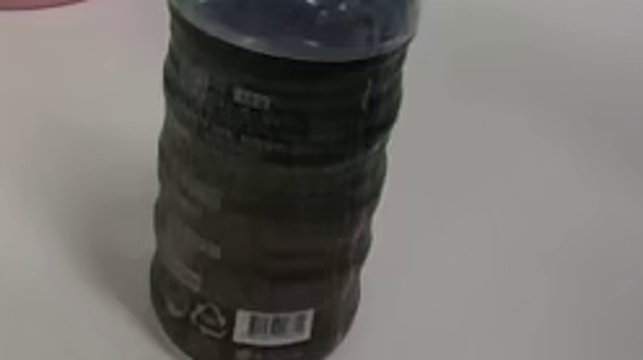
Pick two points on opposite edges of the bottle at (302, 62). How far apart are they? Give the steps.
True span ~ 6.3 cm
Edges: (168, 54), (403, 68)
Apparent span = sqrt((403 - 168)**2 + (68 - 54)**2) = 235 px
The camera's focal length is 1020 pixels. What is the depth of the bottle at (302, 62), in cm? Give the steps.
Distance from the camera = focal length * true span / apparent span = 1020 * 6.3 / 235 = 27.3 cm
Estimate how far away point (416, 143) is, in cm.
43.7
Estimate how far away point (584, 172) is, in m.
0.430
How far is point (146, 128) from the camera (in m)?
0.431
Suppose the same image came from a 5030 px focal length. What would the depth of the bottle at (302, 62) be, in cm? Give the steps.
Distance from the camera = focal length * true span / apparent span = 5030 * 6.3 / 235 = 134.8 cm
